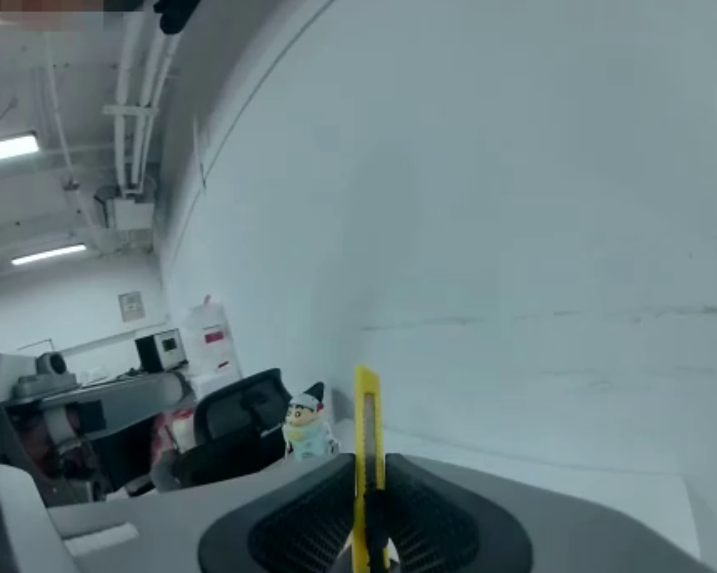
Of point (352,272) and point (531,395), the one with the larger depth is point (352,272).
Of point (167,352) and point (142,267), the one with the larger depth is point (142,267).
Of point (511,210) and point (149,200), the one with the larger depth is point (149,200).
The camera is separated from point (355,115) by 23.9 in.
